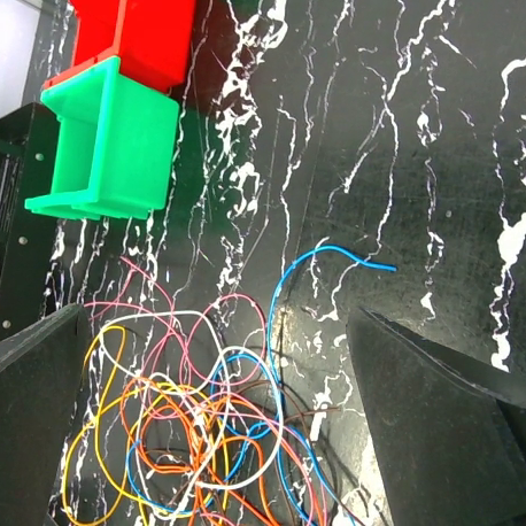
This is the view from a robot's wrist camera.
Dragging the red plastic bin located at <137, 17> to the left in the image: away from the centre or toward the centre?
Away from the centre.
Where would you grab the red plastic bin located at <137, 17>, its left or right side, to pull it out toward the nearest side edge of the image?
Left.
